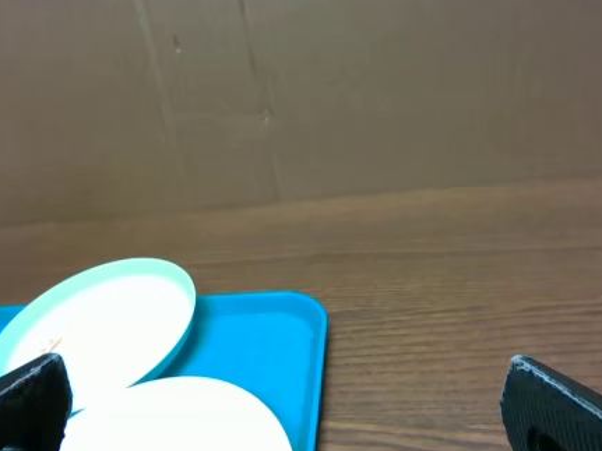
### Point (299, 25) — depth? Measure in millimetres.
I'd say 554 mm.

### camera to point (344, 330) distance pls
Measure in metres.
It's 0.389 m away.

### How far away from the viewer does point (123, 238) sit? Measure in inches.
Looks like 25.0 in.

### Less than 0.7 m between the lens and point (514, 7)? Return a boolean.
True

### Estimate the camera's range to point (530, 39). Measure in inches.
Somewhere near 20.5 in.

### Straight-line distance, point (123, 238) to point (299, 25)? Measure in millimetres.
About 373 mm.

